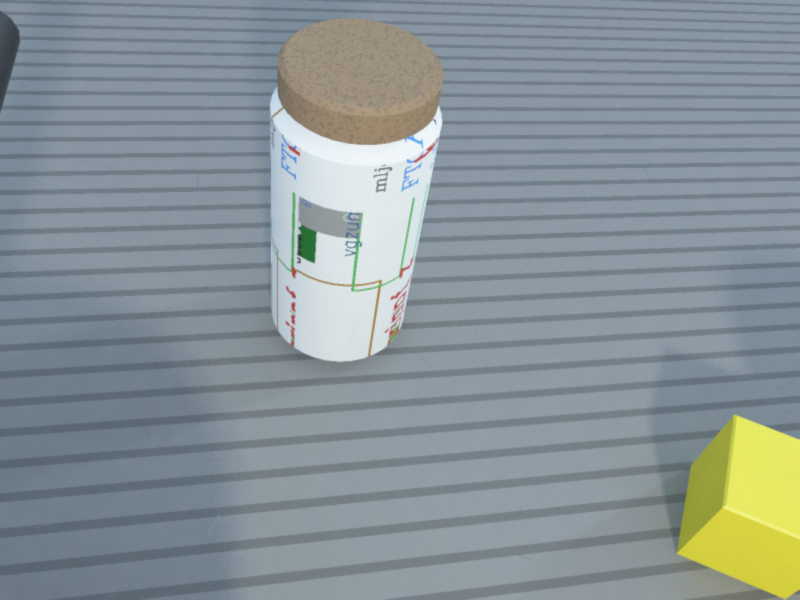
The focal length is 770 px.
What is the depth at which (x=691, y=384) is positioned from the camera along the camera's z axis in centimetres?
36.0

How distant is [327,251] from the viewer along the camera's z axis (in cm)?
28.5

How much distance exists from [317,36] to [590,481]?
0.205 meters

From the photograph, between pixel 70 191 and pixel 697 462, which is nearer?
pixel 697 462

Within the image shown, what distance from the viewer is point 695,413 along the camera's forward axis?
35.0 centimetres

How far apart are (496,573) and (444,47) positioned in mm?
359

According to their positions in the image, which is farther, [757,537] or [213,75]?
[213,75]

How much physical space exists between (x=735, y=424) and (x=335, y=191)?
0.577ft

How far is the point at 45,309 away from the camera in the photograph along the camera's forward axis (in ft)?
1.125

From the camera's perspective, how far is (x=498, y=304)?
0.378 metres

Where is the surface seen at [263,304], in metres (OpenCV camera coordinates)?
(-0.064, 0.002, 0.360)

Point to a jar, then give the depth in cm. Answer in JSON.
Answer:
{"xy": [349, 182], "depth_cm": 25.9}

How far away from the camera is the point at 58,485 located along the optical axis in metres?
0.291

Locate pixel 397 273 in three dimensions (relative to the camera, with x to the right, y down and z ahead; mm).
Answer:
(-1, -11, 307)

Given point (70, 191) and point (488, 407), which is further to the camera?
point (70, 191)

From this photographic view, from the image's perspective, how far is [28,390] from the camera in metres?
0.316

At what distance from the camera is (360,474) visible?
31.0 cm

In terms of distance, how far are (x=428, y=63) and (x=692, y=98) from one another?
32.3 cm
